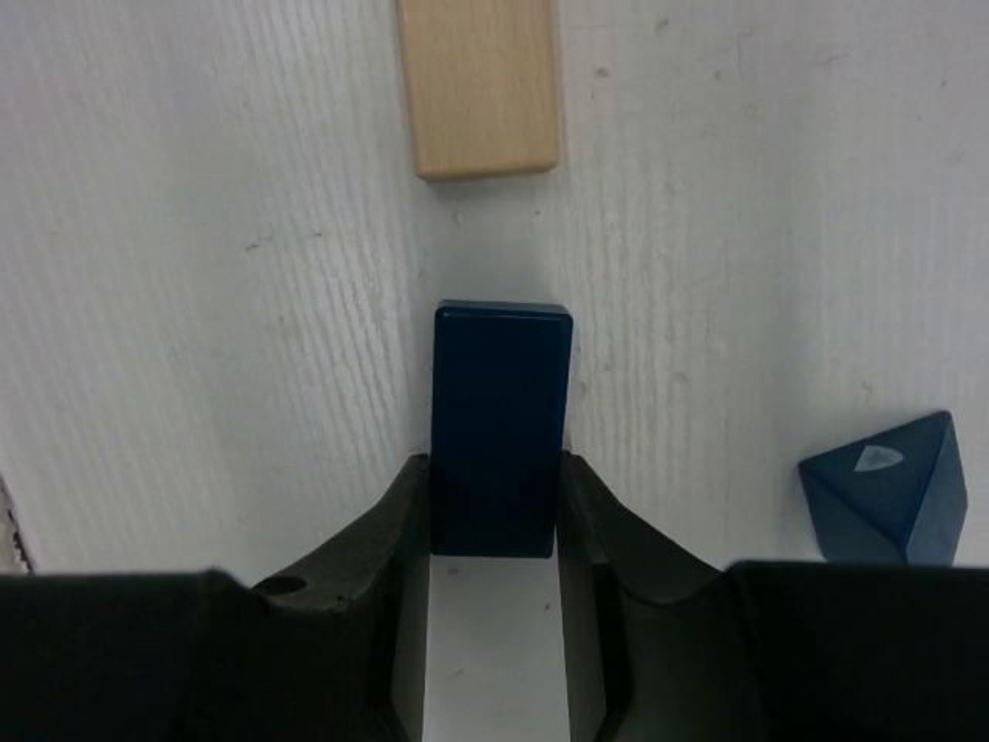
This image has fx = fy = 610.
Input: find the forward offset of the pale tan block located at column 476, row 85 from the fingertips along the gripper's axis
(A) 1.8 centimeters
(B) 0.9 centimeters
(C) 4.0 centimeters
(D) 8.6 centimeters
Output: (C)
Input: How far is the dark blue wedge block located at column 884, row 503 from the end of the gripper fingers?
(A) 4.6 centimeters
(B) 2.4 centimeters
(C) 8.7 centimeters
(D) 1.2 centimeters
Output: (C)
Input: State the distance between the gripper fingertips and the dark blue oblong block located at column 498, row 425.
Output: 1.7 centimeters
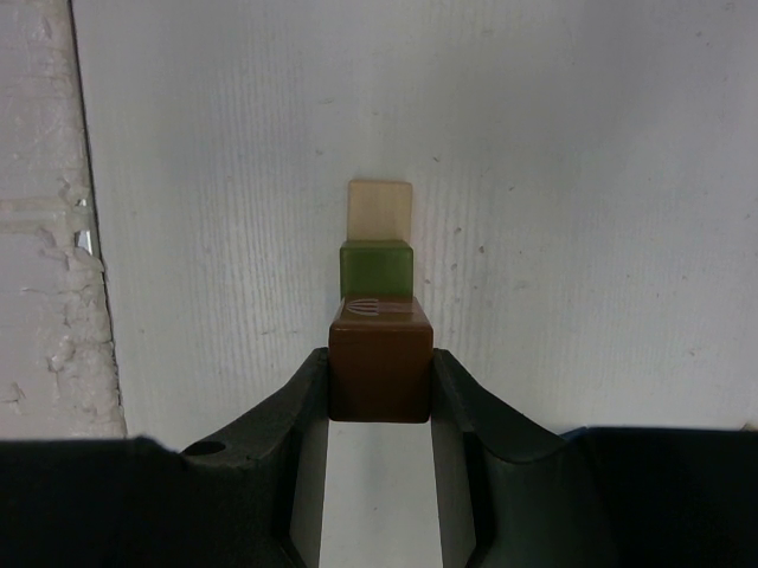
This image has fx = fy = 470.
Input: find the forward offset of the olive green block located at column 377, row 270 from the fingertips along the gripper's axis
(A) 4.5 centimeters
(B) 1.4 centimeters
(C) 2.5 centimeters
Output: (A)
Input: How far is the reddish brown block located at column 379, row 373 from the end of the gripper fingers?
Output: 1.8 centimeters
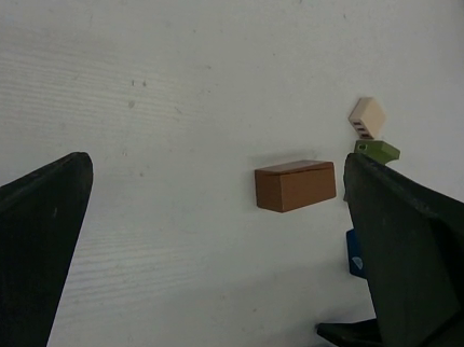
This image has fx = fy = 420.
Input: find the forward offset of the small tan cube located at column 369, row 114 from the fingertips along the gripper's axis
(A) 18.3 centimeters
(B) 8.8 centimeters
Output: (A)
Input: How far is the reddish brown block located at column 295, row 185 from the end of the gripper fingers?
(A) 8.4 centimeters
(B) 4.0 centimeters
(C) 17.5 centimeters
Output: (C)
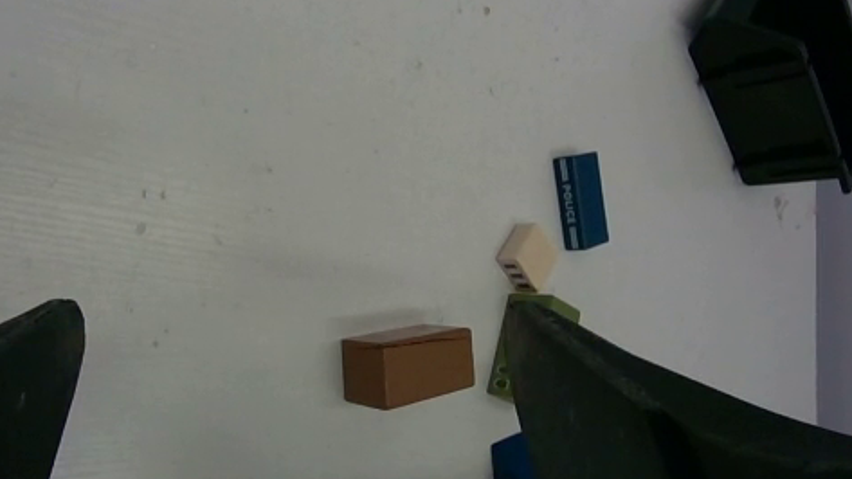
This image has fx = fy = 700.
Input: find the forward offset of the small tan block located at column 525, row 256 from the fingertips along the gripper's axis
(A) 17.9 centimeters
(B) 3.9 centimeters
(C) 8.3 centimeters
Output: (A)
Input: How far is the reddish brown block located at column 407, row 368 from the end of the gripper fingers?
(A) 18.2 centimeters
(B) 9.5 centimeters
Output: (A)
